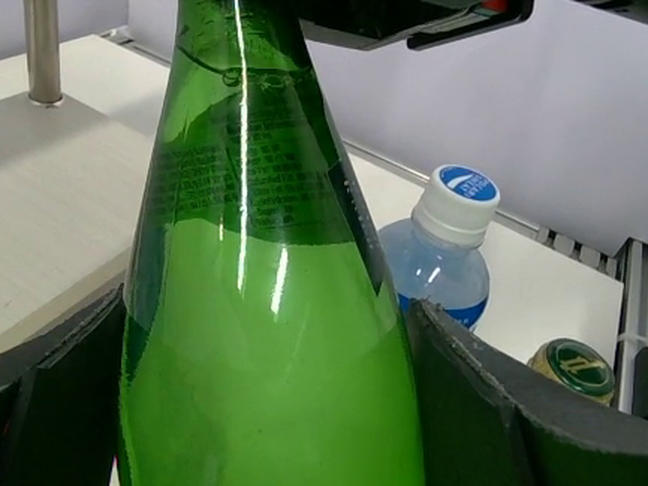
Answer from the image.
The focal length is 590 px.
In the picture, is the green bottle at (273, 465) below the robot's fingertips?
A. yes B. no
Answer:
A
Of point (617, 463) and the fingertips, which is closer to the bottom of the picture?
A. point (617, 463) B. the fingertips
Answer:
A
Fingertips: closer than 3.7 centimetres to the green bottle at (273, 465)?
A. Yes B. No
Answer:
B
